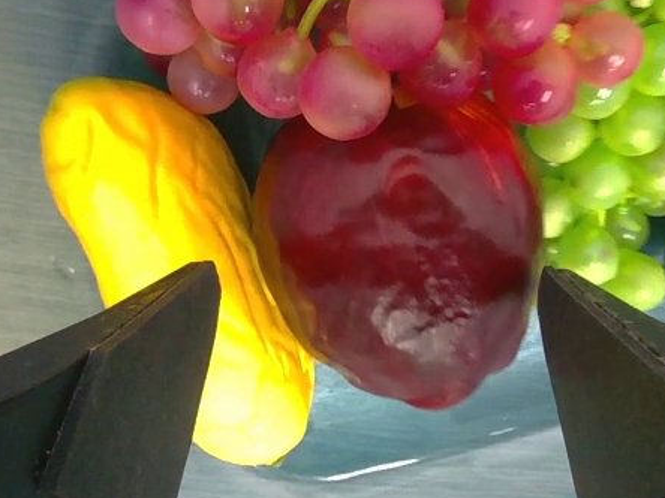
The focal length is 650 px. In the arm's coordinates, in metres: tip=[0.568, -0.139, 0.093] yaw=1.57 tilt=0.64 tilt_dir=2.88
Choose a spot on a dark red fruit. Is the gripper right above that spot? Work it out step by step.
Dark red fruit: at (399, 217)
Going straight down, the gripper lands at: (374, 276)
Error right in the image ~ 0.003 m
Error up in the image ~ 0.017 m
Image right, in the arm's axes = (cos(yaw), sin(yaw)) = (cos(1.57), sin(1.57)) = (0.001, 1.000)
Image up, in the arm's axes = (-sin(yaw), cos(yaw)) = (-1.000, 0.001)
Move = error right * image right + error up * image up = 0.003 * (0.001, 1.000) + 0.017 * (-1.000, 0.001) = (-0.017, 0.003) m
New position = tip + move = (0.568, -0.139) + (-0.017, 0.003) = (0.551, -0.136) m
Length of the move = sqrt((-0.017)**2 + 0.003**2) = 0.017 m
Lined up (within 0.02 m)? 0.017 < 0.02, so yes
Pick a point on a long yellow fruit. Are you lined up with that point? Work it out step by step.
Long yellow fruit: at (147, 187)
Going straight down, the gripper lands at: (374, 276)
Error right in the image ~ -0.051 m
Error up in the image ~ 0.020 m
Image right, in the arm's axes = (cos(yaw), sin(yaw)) = (cos(1.57), sin(1.57)) = (0.001, 1.000)
Image up, in the arm's axes = (-sin(yaw), cos(yaw)) = (-1.000, 0.001)
Move = error right * image right + error up * image up = -0.051 * (0.001, 1.000) + 0.020 * (-1.000, 0.001) = (-0.020, -0.051) m
New position = tip + move = (0.568, -0.139) + (-0.020, -0.051) = (0.548, -0.190) m
Length of the move = sqrt((-0.020)**2 + (-0.051)**2) = 0.055 m
Lined up (within 0.02 m)? 0.055 >= 0.02, so no
